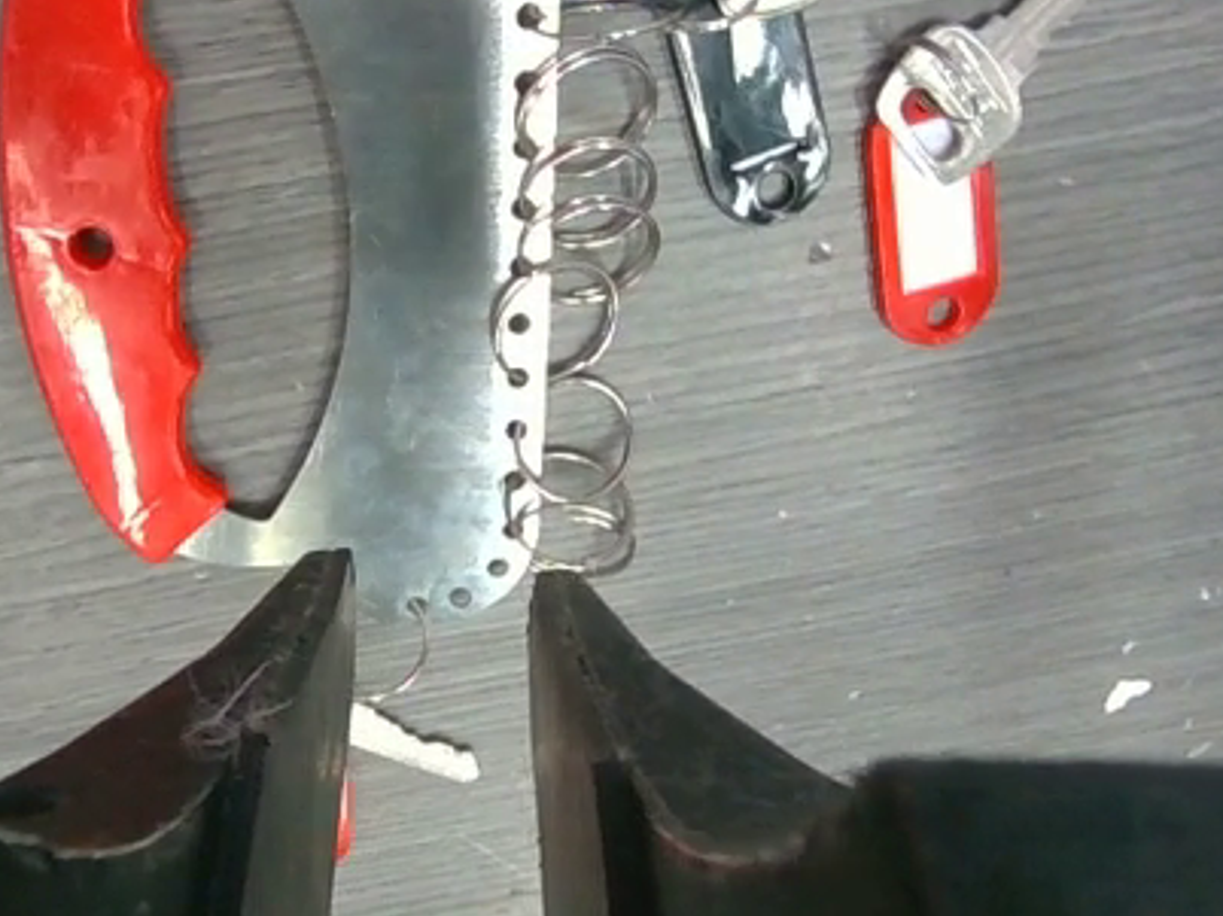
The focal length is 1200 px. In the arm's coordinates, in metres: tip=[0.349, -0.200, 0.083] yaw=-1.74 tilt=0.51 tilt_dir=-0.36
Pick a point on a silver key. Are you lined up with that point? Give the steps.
Silver key: pixel (962, 74)
Going straight down, the gripper lands at: (401, 398)
Offset right in the image ≈ 0.092 m
Offset up in the image ≈ 0.057 m
Image right, in the arm's axes = (cos(yaw), sin(yaw)) = (cos(-1.74), sin(-1.74)) = (-0.168, -0.986)
Image up, in the arm's axes = (-sin(yaw), cos(yaw)) = (0.986, -0.168)
Move = offset right * image right + offset up * image up = 0.092 * (-0.168, -0.986) + 0.057 * (0.986, -0.168) = (0.041, -0.100) m
Target = tip + move = (0.349, -0.200) + (0.041, -0.100) = (0.390, -0.300) m
Distance to move = sqrt(0.041^2 + (-0.100)^2) = 0.108 m
Lined up (within 0.02 m)? 0.108 >= 0.02, so no
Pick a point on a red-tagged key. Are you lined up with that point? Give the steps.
Red-tagged key: pixel (935, 241)
Going straight down, the gripper lands at: (401, 398)
Offset right in the image ≈ 0.094 m
Offset up in the image ≈ 0.028 m
Image right, in the arm's axes = (cos(yaw), sin(yaw)) = (cos(-1.74), sin(-1.74)) = (-0.168, -0.986)
Image up, in the arm's axes = (-sin(yaw), cos(yaw)) = (0.986, -0.168)
Move = offset right * image right + offset up * image up = 0.094 * (-0.168, -0.986) + 0.028 * (0.986, -0.168) = (0.012, -0.097) m
Target = tip + move = (0.349, -0.200) + (0.012, -0.097) = (0.361, -0.297) m
Distance to move = sqrt(0.012^2 + (-0.097)^2) = 0.098 m
Lined up (within 0.02 m)? 0.098 >= 0.02, so no
